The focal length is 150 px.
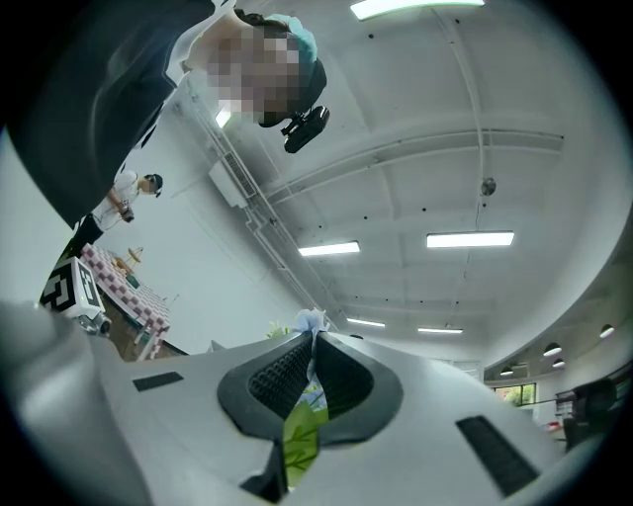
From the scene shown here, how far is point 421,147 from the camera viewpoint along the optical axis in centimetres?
143.9

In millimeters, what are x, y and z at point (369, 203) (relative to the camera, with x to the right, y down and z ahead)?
(970, -1015, 2561)

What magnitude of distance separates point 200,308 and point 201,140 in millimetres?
3541

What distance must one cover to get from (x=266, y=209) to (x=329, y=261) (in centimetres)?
222.9

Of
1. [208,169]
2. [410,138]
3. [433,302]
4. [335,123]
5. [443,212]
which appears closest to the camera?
[410,138]

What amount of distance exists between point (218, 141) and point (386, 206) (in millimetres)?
3375

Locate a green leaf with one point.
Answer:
[300, 442]

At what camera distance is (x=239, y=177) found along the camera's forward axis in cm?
234.3

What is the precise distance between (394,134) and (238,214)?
11.148ft

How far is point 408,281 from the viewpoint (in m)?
3.570

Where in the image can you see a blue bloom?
[312,319]

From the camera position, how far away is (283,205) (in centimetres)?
338.4

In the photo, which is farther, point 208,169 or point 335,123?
point 208,169

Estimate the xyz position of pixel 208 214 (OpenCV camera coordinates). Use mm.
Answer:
(-2264, -913, 2672)

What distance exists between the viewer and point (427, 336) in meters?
3.979

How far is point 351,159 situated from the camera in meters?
1.851

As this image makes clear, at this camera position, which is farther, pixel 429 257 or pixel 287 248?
pixel 287 248

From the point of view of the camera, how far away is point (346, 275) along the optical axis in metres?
4.449

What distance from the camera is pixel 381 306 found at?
15.758 feet
